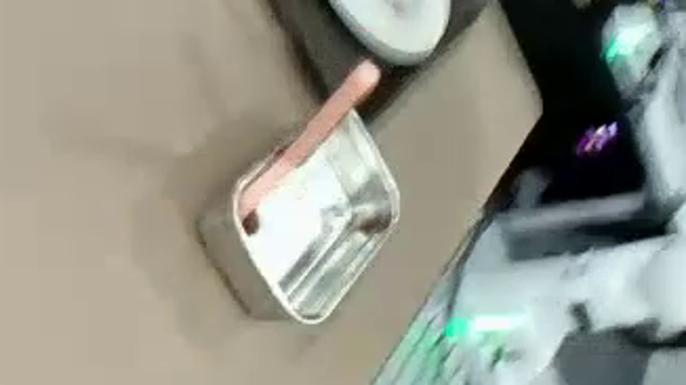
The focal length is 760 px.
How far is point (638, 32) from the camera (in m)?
1.929
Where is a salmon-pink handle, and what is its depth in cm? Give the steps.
Pixel: (362, 78)
Opposite edges: (240, 219), (373, 63)
Apparent size = √((373 − 240)² + (219 − 63)²) = 205 px
Real size ≈ 14.8 cm
Depth = focal length × real size ÷ apparent size = 760 × 14.8 ÷ 205 = 54.9 cm
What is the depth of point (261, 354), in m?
0.610
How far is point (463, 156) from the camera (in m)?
0.917
